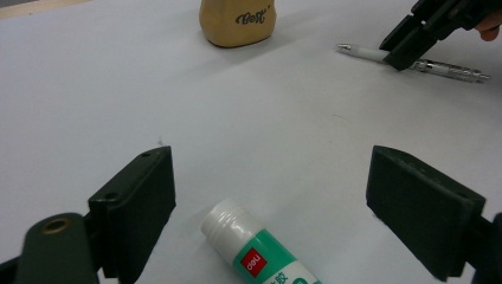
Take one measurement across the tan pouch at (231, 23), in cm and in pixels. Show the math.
Physical size ≈ 7.9 cm
Edges: (200, 23), (274, 23)
Size in pixels = 274 − 200 = 74 px
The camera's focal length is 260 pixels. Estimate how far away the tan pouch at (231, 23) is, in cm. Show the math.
Distance from the camera = focal length × physical size ÷ size in pixels = 260 × 7.9 ÷ 74 = 27.8 cm
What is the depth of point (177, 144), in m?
0.196
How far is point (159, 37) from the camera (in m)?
0.293
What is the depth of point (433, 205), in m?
0.069
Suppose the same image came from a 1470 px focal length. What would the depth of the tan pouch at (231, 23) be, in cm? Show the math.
Distance from the camera = focal length × physical size ÷ size in pixels = 1470 × 7.9 ÷ 74 = 156.9 cm
